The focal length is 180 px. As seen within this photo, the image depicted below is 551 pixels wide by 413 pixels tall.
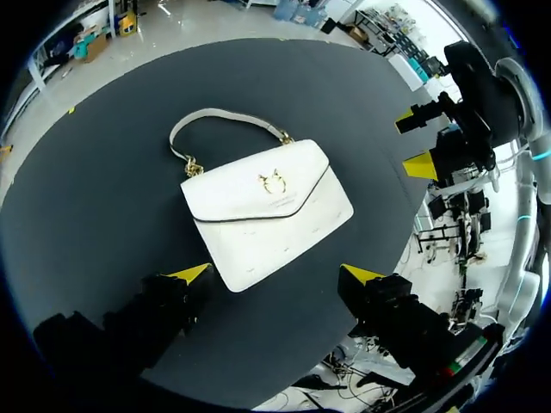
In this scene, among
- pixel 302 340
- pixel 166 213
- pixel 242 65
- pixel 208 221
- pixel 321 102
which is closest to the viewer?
pixel 208 221

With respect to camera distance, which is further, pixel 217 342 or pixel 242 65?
pixel 242 65

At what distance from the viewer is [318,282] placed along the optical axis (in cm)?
27.2

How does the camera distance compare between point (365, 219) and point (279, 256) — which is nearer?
point (279, 256)

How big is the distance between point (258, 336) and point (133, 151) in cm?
33.1

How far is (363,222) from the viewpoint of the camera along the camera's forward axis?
1.100 ft

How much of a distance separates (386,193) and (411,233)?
0.164 m

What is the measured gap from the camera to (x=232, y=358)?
196 mm

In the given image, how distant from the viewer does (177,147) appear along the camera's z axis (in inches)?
9.03

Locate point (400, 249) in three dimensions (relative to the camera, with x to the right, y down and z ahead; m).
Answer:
(0.322, 0.114, 0.378)

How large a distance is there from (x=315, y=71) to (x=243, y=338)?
604 mm

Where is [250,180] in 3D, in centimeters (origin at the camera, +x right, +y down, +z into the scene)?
(-2.8, -2.8, 20.2)

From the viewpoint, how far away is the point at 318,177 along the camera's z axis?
23.9 cm

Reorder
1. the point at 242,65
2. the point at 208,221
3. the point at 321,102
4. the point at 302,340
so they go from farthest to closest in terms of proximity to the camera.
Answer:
the point at 321,102 → the point at 242,65 → the point at 302,340 → the point at 208,221

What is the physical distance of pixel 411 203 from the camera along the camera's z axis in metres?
0.438

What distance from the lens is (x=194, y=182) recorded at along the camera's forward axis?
181 millimetres

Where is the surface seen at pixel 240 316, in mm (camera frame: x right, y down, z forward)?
(-48, 156, 218)

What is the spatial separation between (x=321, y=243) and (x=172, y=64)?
453mm

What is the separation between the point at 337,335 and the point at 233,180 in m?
0.329

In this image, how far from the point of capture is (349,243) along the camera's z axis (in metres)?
0.311

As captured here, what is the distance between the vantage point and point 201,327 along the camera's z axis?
194mm

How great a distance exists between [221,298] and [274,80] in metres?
0.412
